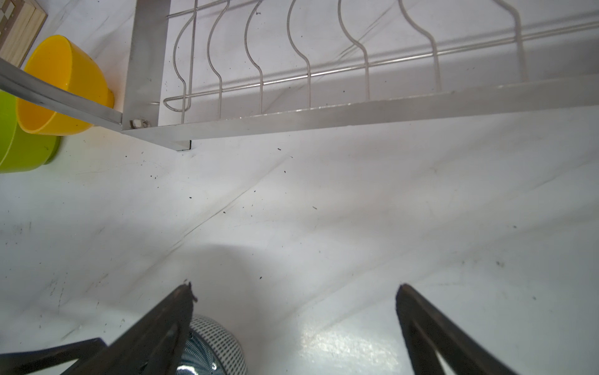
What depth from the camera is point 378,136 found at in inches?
6.57

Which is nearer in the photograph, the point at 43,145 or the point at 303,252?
the point at 303,252

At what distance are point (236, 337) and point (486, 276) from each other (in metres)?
0.196

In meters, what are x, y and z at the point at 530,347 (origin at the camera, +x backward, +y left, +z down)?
(-0.125, -0.142, 0.094)

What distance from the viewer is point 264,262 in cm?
18.6

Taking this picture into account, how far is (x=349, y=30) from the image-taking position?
0.182 metres

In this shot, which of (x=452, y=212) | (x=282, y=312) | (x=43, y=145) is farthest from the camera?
(x=43, y=145)

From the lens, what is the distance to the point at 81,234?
0.906 ft

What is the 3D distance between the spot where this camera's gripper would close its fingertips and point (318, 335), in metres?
0.098

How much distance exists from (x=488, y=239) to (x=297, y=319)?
0.146m

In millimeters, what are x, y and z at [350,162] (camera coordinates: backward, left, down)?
(-172, -48, -12)

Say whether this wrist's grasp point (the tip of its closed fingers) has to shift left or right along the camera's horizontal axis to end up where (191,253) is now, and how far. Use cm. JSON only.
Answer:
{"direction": "left", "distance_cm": 10.1}

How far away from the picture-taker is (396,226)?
0.510ft

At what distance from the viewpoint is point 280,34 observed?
0.204m

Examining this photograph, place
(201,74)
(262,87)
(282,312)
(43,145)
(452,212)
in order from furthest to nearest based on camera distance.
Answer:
(43,145) > (201,74) > (262,87) > (282,312) > (452,212)

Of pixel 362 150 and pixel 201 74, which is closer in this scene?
pixel 362 150

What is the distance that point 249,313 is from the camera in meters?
0.185

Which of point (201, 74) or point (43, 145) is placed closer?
point (201, 74)

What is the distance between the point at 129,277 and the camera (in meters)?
0.238

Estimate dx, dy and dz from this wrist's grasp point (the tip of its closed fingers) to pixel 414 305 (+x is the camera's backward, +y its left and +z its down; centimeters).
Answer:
(1.3, -4.9, -0.4)

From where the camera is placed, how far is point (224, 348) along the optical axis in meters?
0.139

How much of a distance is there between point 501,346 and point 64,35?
0.652 metres

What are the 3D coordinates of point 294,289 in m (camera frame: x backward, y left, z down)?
(-0.175, -0.002, 0.087)

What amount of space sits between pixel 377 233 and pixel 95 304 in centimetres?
33.1

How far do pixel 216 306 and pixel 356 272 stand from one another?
0.134 m

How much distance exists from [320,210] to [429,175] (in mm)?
84

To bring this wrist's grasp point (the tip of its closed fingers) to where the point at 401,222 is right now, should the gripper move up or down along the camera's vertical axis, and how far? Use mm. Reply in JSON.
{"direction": "up", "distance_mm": 20}
